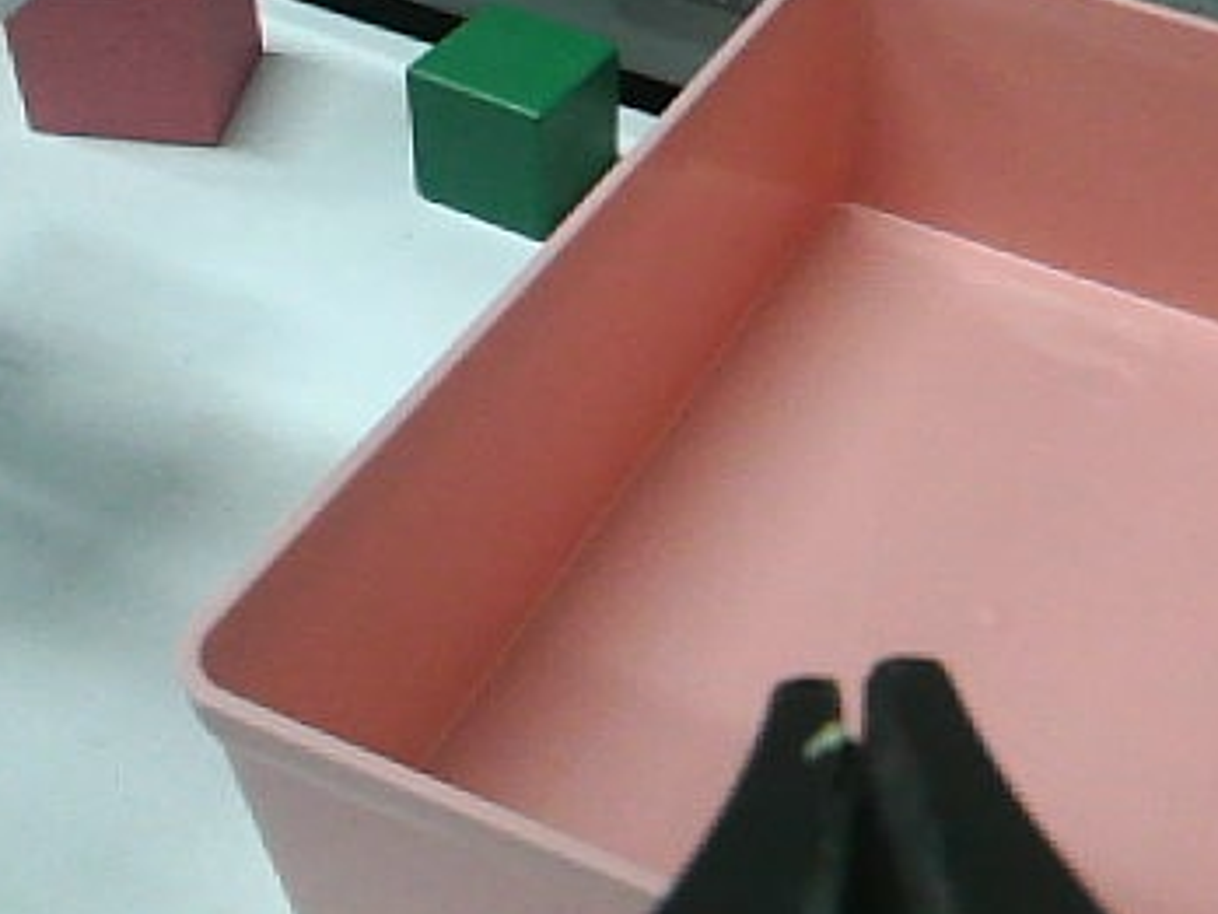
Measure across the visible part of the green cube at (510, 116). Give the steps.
Real span ~ 6.8 cm
Opposite edges: (475, 216), (545, 18)
Span in the image = sqrt((545 - 475)**2 + (216 - 18)**2) = 210 px
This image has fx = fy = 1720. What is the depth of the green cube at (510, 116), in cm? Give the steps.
Distance = focal length * real span / span in the image = 1720 * 6.8 / 210 = 55.7 cm
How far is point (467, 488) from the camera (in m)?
0.383
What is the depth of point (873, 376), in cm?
51.5
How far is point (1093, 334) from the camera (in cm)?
54.2
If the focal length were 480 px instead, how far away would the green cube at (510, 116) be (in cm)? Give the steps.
Distance = focal length * real span / span in the image = 480 * 6.8 / 210 = 15.5 cm
